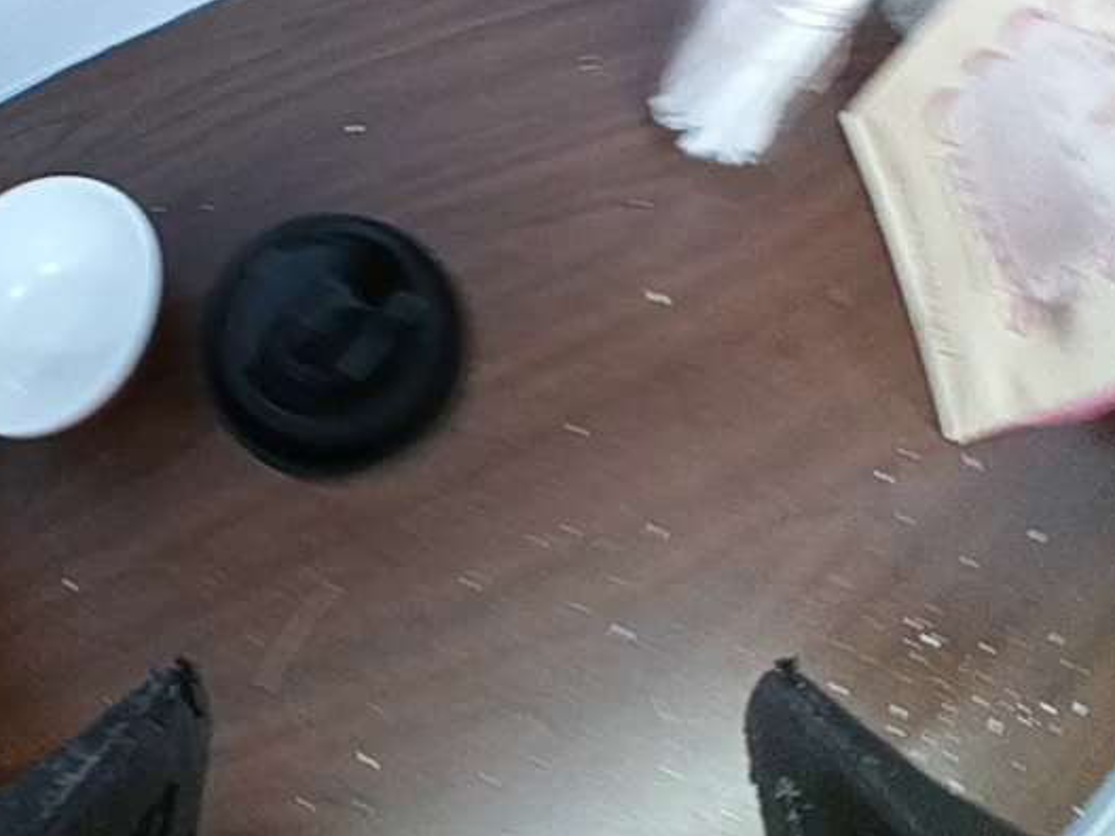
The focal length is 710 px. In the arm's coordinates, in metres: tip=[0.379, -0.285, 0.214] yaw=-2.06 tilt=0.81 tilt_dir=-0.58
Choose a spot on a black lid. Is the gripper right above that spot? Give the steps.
Black lid: at (331, 331)
Where the gripper would land: (438, 651)
Error right in the picture ~ -0.037 m
Error up in the picture ~ 0.098 m
Picture right, in the arm's axes = (cos(yaw), sin(yaw)) = (cos(-2.06), sin(-2.06)) = (-0.470, -0.883)
Picture up, in the arm's axes = (-sin(yaw), cos(yaw)) = (0.883, -0.470)
Move = error right * picture right + error up * picture up = -0.037 * (-0.470, -0.883) + 0.098 * (0.883, -0.470) = (0.104, -0.013) m
Target = tip + move = (0.379, -0.285) + (0.104, -0.013) = (0.483, -0.298) m
Distance to move = sqrt(0.104**2 + (-0.013)**2) = 0.105 m
Lined up (within 0.02 m)? 0.105 >= 0.02, so no
